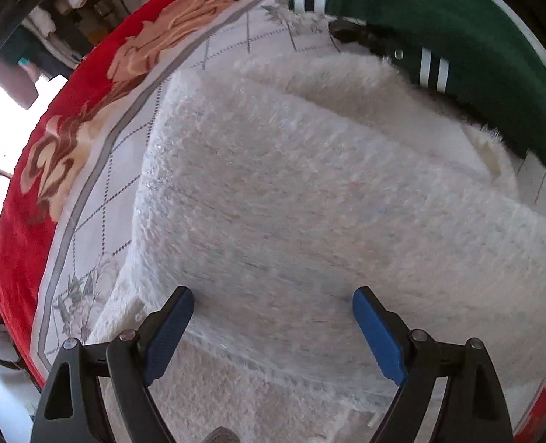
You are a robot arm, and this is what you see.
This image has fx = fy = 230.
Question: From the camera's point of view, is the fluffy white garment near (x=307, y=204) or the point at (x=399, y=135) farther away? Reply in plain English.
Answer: The more distant is the point at (x=399, y=135).

